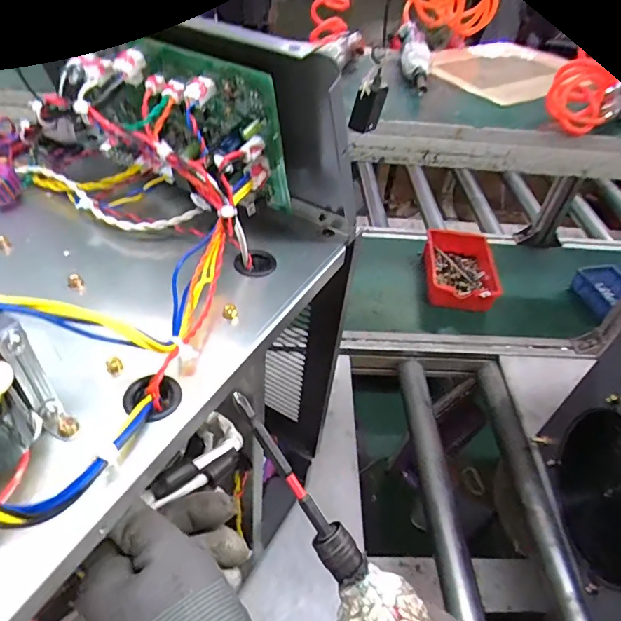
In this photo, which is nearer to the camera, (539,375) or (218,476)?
(218,476)

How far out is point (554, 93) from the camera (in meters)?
0.653

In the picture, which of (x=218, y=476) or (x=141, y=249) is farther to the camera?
(x=141, y=249)

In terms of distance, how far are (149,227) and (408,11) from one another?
2.570ft

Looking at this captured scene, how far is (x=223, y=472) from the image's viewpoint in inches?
12.45

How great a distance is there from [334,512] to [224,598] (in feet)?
1.320

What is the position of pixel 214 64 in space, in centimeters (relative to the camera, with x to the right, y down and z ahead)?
(-6.0, -15.4, 29.5)

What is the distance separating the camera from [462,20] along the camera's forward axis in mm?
853

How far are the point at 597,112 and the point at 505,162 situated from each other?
0.149 meters

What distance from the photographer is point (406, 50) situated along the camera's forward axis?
712 mm

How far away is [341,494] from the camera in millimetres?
640

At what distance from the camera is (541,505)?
2.322 feet

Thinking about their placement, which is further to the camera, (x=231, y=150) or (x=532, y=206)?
(x=532, y=206)

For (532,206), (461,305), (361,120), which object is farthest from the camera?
(532,206)

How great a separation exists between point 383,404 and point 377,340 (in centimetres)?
58.1

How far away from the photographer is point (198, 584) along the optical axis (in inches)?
9.62

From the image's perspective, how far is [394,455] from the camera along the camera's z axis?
1.460 meters

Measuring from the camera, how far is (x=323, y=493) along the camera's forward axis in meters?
0.634

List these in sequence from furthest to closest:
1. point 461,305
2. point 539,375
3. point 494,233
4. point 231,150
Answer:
point 494,233 → point 461,305 → point 539,375 → point 231,150

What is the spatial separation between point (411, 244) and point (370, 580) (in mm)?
936

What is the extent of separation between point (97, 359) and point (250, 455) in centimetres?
20.6

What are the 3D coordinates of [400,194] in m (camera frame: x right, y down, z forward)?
(0.353, -0.454, 1.853)

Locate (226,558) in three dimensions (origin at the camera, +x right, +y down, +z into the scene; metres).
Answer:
(-0.049, 0.145, 0.276)
